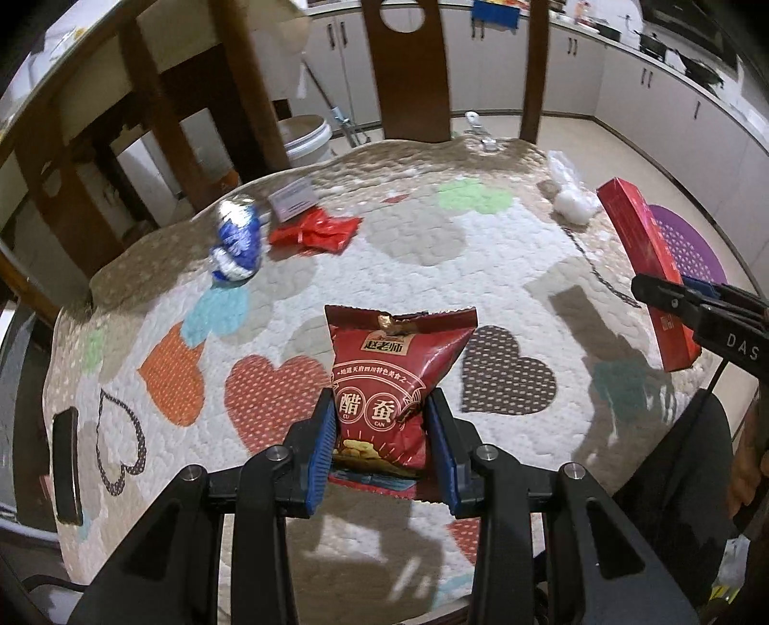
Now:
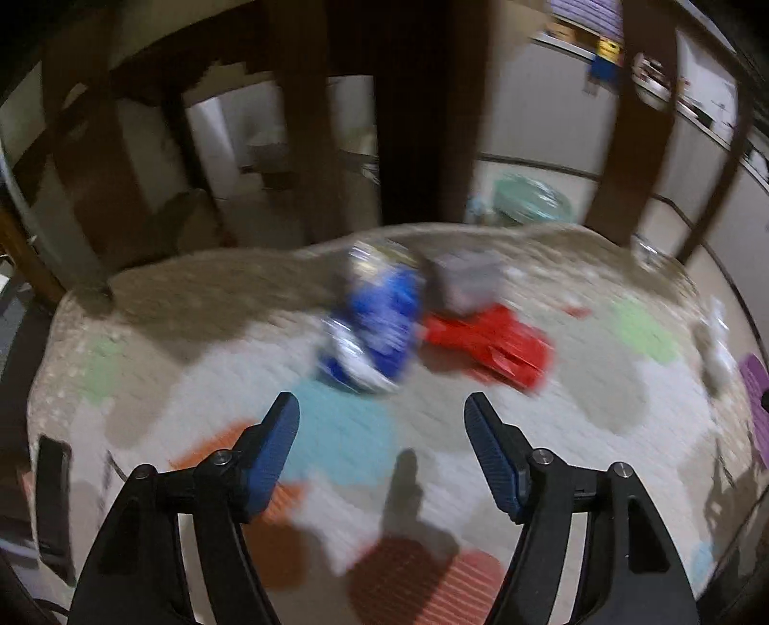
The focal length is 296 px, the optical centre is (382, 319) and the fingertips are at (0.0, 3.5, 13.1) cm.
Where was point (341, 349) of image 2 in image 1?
[220, 263]
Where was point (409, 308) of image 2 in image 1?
[251, 226]
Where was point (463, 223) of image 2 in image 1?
[283, 170]
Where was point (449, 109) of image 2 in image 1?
[245, 111]
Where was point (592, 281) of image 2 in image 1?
[413, 176]
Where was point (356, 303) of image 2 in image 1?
[222, 234]
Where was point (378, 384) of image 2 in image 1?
[239, 273]
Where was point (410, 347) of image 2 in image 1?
[261, 251]
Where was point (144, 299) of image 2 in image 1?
[115, 287]
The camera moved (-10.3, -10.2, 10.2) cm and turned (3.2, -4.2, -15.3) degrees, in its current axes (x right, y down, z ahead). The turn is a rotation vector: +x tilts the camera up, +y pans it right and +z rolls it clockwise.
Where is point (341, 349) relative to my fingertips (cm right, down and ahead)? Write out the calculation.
Match in image 1: (220, 263)
Lens distortion: too large to triangulate
Depth: about 18.2 cm
Right of the camera = (x - centre x) * depth / focal length = (341 - 382) * 18.2 / 296 = -2.5 cm
Down from the camera = (y - centre y) * depth / focal length = (349 - 319) * 18.2 / 296 = 1.8 cm
From the fingertips = (right, down, depth) - fingertips = (-2.5, 1.8, 18.2) - (0.0, 3.5, 13.1) = (-2.5, -1.7, 5.1) cm
If I closed now, would that point be between the fingertips? no
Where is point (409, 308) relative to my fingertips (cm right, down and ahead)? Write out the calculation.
Match in image 1: (251, 226)
Lens distortion: too large to triangulate
Depth: about 18.6 cm
Right of the camera = (x - centre x) * depth / focal length = (409 - 382) * 18.6 / 296 = 1.7 cm
Down from the camera = (y - centre y) * depth / focal length = (308 - 319) * 18.6 / 296 = -0.7 cm
From the fingertips = (right, down, depth) - fingertips = (1.7, -0.7, 18.6) - (0.0, 3.5, 13.1) = (1.7, -4.2, 5.5) cm
If I closed now, would that point be between the fingertips? no
